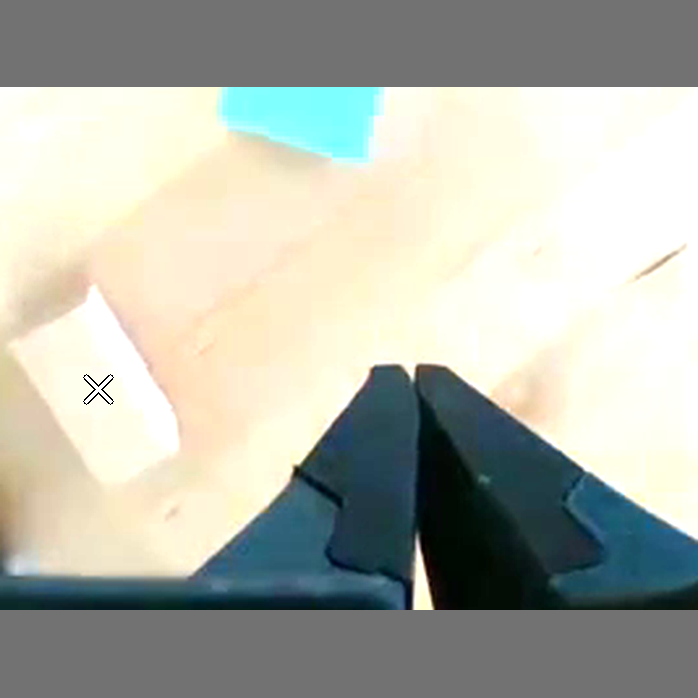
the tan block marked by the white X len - 6.2 cm
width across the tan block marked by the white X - 3.6 cm
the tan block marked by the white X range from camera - 28.5 cm
